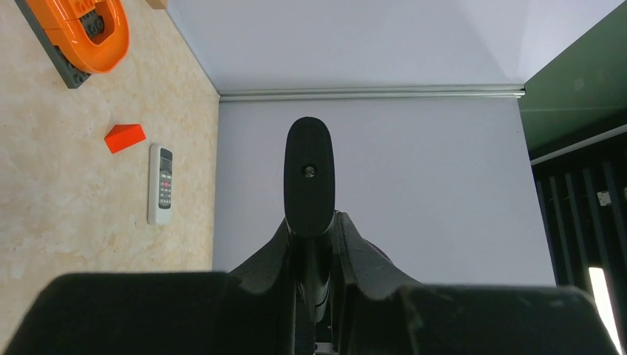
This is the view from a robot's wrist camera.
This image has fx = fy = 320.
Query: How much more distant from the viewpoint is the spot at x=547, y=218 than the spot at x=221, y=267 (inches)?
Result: roughly 59.9 inches
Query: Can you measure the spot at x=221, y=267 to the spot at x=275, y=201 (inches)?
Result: roughly 9.2 inches
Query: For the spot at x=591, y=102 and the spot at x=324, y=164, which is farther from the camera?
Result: the spot at x=591, y=102
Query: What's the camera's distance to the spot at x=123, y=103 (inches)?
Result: roughly 18.1 inches
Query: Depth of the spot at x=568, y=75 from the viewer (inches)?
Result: roughly 62.1 inches
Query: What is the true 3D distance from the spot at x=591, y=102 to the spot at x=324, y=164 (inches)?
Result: roughly 87.6 inches
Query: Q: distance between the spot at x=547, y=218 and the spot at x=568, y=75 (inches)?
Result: roughly 49.7 inches
